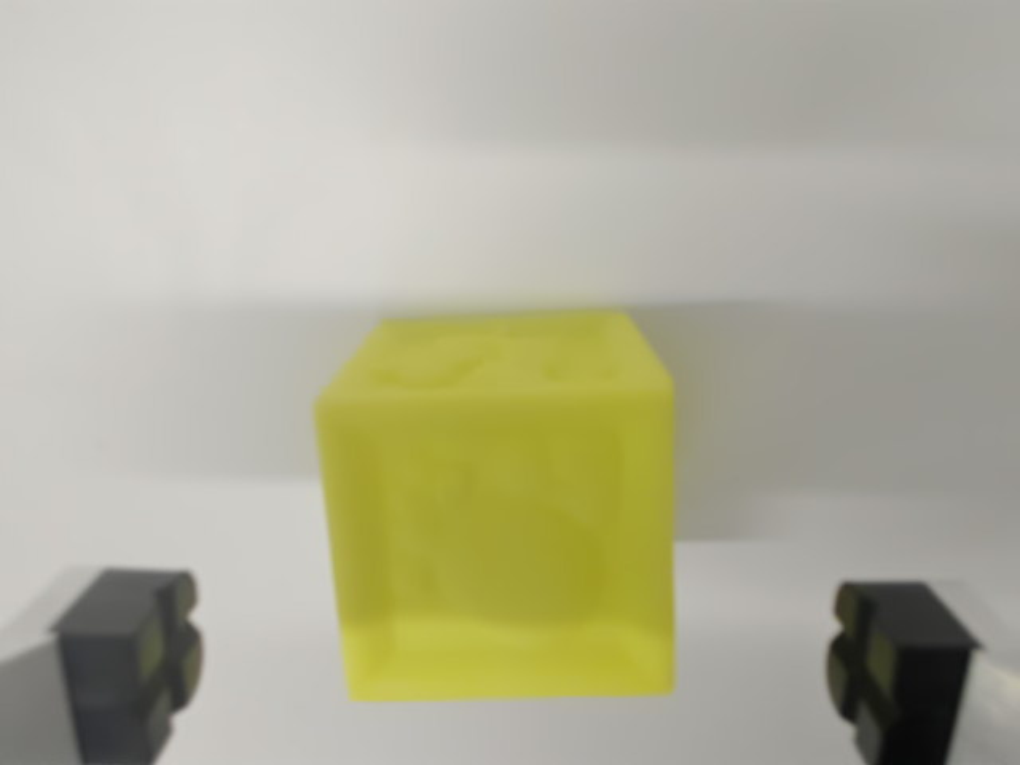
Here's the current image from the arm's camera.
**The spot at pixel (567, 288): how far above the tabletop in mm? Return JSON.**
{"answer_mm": 0}

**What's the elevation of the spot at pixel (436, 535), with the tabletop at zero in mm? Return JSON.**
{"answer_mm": 47}

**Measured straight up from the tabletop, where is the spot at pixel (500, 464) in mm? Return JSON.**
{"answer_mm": 47}

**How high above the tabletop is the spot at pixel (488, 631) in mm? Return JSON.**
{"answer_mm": 48}

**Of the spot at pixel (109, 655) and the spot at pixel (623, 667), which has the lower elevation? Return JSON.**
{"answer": "spot at pixel (623, 667)"}

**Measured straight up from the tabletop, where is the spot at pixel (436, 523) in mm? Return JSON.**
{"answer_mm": 47}

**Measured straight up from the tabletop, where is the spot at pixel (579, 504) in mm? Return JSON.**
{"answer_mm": 47}

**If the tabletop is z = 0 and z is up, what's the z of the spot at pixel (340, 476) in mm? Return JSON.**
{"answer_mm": 48}

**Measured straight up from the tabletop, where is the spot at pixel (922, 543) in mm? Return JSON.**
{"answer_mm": 0}

